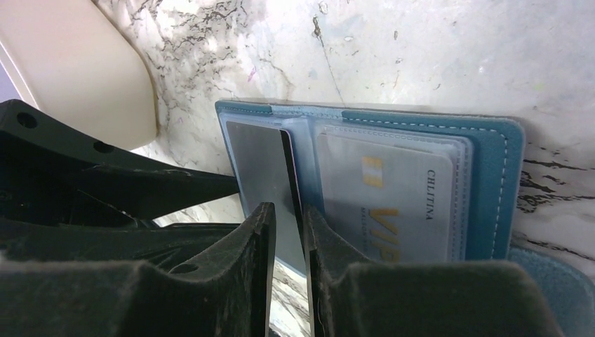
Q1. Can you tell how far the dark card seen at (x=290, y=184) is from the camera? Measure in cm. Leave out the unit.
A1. 15.6

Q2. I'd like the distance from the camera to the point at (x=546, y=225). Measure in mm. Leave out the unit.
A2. 85

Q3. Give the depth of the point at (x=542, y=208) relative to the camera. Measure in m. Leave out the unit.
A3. 0.084

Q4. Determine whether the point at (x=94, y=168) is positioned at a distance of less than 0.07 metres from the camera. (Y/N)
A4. N

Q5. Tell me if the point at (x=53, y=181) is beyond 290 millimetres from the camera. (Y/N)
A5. N

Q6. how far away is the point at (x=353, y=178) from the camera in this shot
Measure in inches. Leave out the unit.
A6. 5.0

